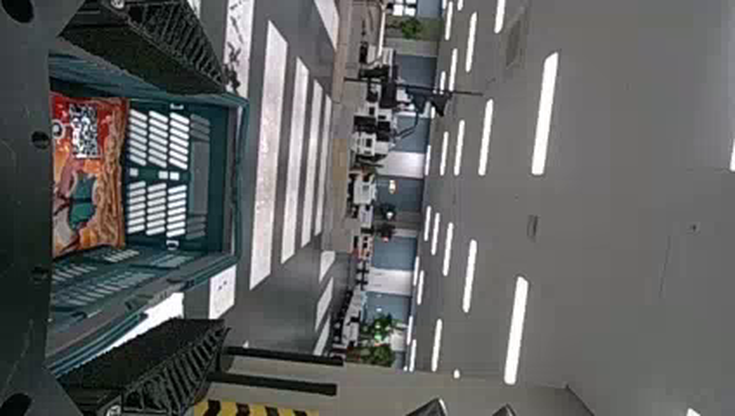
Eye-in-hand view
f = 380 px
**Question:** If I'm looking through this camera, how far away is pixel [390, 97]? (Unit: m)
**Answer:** 9.95 metres

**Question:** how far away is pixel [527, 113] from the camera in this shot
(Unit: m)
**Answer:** 4.60 metres

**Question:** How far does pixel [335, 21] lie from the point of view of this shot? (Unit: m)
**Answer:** 5.91 metres

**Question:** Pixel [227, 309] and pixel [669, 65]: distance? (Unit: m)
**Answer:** 3.32 metres

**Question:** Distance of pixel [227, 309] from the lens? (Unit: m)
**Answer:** 2.77 metres

